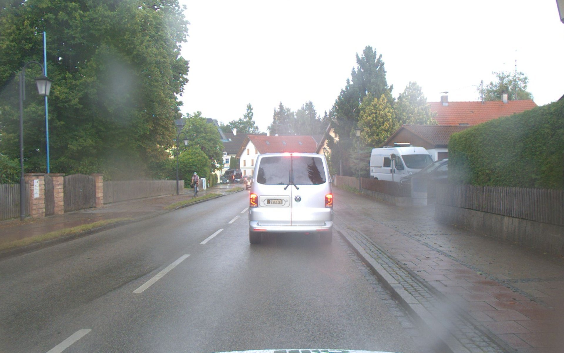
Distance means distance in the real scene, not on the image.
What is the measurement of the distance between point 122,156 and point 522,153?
21.4 m

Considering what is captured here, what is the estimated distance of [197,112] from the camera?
198ft

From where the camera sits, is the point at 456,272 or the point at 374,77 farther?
the point at 374,77

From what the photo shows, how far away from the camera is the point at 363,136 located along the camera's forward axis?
3430cm

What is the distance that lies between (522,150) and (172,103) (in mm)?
21138

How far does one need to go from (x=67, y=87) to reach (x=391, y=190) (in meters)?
14.9

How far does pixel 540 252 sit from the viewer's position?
8.22 m

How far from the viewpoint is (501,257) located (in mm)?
7908

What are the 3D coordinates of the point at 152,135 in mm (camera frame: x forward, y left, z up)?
(27721, 7829, 2117)

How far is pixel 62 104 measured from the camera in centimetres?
1867

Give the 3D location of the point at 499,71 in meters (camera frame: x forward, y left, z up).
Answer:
(75.73, -33.93, 15.59)

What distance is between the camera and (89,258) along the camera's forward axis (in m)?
8.70

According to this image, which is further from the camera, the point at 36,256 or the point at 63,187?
the point at 63,187

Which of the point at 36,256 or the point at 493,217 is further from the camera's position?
the point at 493,217

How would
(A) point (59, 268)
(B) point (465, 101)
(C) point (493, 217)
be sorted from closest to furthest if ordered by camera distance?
(A) point (59, 268) < (C) point (493, 217) < (B) point (465, 101)

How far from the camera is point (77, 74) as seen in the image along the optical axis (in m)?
22.4

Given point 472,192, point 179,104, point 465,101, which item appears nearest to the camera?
point 472,192

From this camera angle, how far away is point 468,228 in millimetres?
11922

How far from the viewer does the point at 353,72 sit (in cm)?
3913

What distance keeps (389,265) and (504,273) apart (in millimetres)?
1668

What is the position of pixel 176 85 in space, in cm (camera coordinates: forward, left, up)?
(3287, 759, 581)

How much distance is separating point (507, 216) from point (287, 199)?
4.64 meters

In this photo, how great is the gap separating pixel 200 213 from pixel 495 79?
70.6 m
